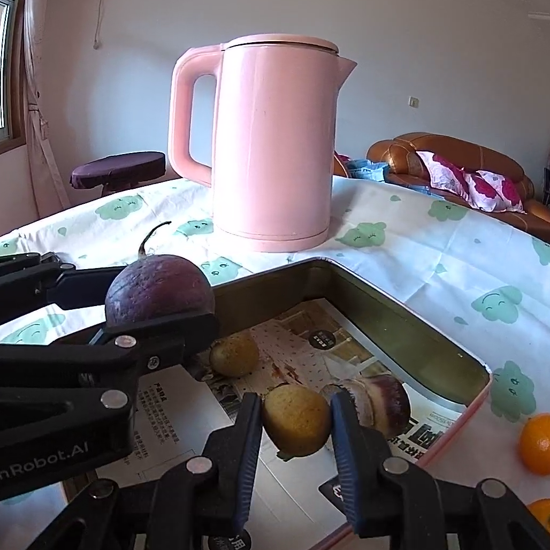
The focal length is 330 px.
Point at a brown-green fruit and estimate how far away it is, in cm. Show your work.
Position in the image: (296, 416)
Endpoints: (297, 384), (297, 456)
Size in the image = 456 - 384 = 72 px
True size ~ 2.5 cm
Distance from the camera = focal length * true size / size in the image = 330 * 2.5 / 72 = 11.5 cm
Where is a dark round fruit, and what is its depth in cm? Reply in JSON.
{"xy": [157, 285], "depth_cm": 12.3}
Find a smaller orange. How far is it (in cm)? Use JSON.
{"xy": [546, 443], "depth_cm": 13.6}
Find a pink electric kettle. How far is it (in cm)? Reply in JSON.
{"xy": [279, 83], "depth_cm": 24.7}
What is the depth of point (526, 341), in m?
0.247
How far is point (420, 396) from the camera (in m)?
0.190
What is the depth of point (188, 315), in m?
0.122
